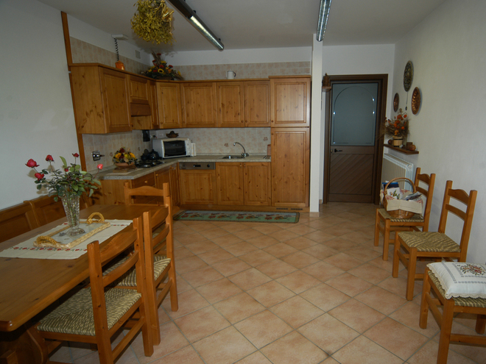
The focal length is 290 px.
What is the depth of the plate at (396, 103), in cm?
448.9
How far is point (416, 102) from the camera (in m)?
3.598
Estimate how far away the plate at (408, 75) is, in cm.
385.4
